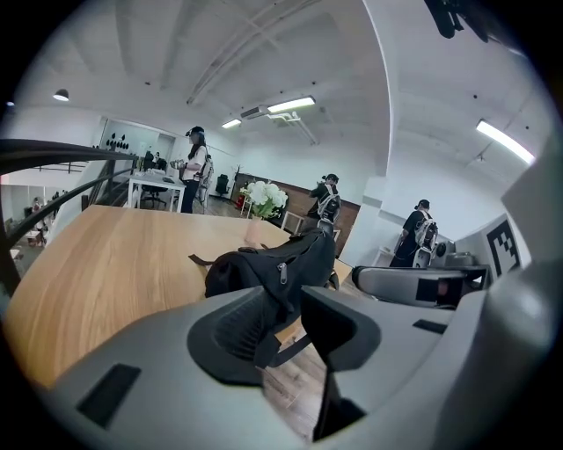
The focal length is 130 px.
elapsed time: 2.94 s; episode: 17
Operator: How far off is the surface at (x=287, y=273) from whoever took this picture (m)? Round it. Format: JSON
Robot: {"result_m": 0.2}
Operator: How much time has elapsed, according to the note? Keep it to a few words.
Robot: 2.94 s
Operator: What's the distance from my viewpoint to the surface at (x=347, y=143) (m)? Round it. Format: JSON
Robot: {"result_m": 2.9}
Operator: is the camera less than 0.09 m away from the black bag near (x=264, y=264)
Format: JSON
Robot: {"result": false}
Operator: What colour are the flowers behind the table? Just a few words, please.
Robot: White
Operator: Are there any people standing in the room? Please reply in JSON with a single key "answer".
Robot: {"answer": "yes"}
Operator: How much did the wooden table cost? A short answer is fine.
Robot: Can't tell from the photo
